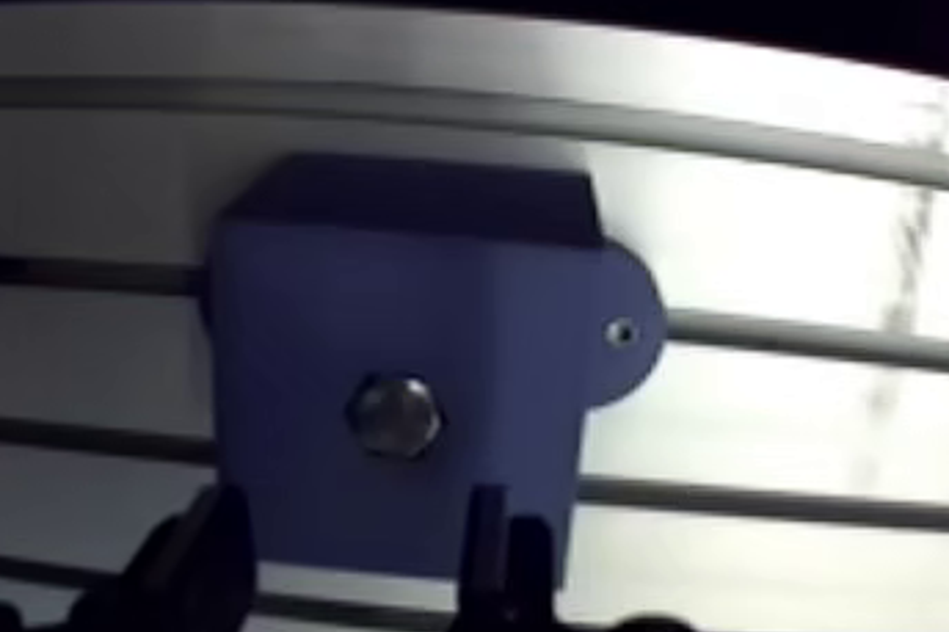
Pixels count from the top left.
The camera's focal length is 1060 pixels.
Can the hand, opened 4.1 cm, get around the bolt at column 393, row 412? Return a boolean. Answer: True
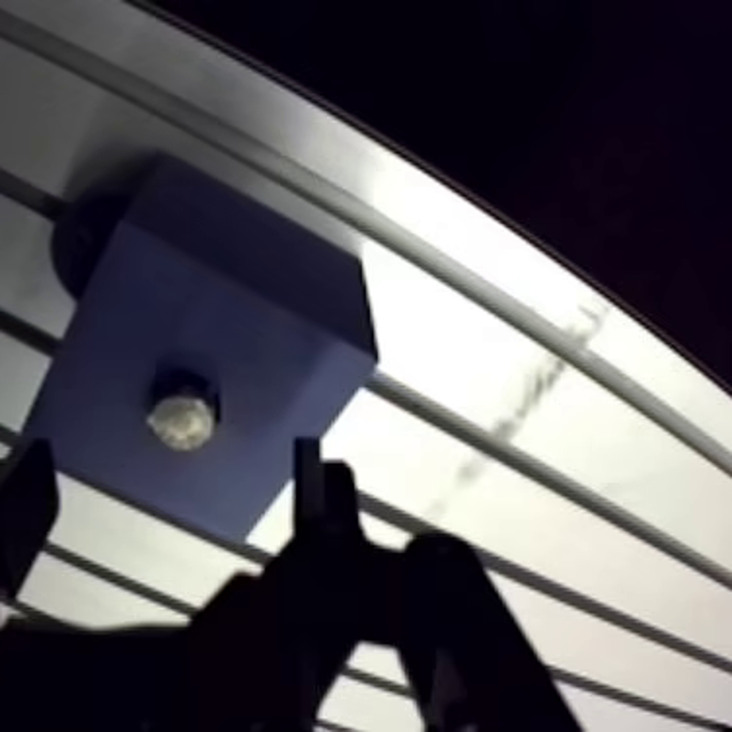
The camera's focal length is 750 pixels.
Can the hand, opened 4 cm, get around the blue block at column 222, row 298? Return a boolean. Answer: False
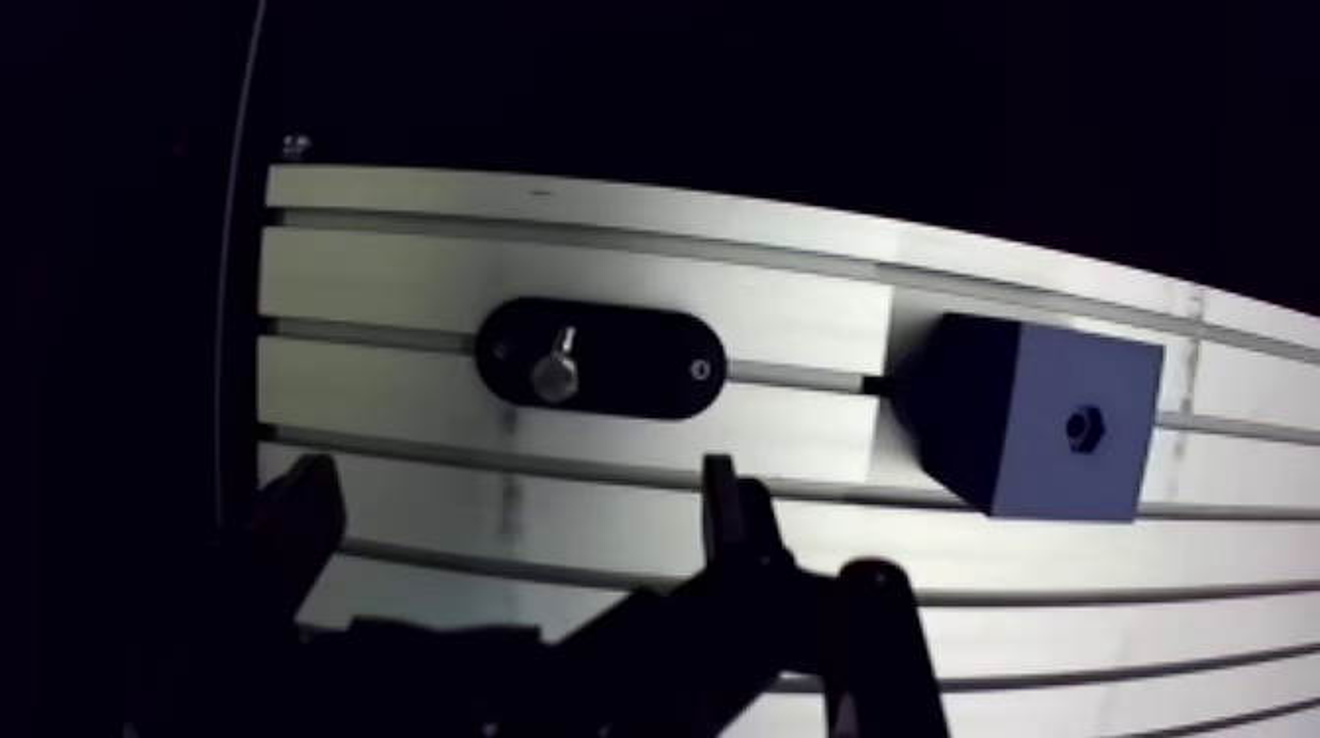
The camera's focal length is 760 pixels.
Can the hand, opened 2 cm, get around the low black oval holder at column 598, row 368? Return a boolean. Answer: False
